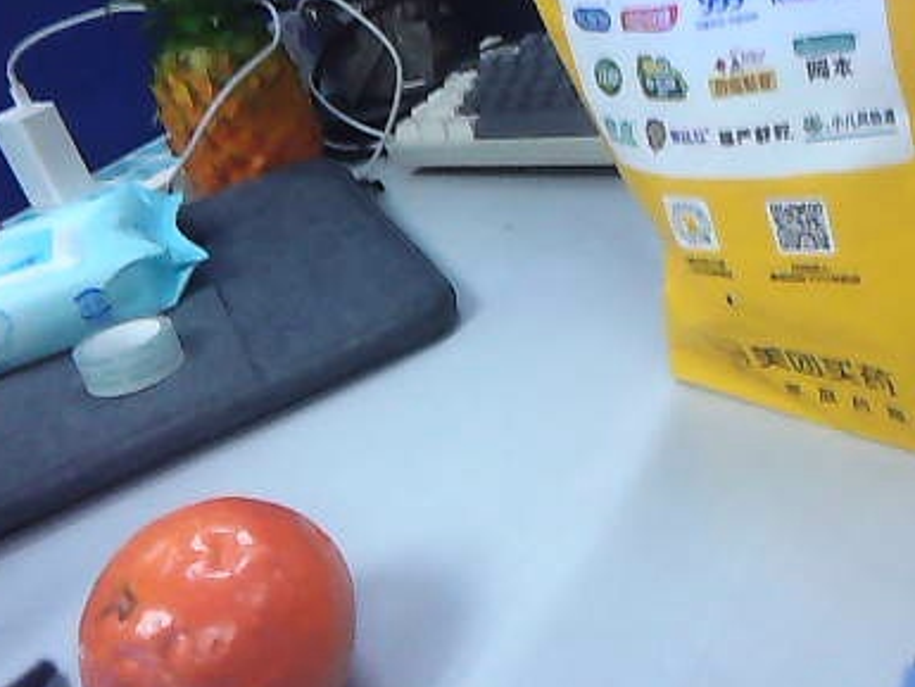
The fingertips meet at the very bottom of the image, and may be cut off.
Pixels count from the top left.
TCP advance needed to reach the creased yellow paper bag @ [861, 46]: 220 mm
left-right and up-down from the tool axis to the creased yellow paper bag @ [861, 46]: right 78 mm, then down 23 mm
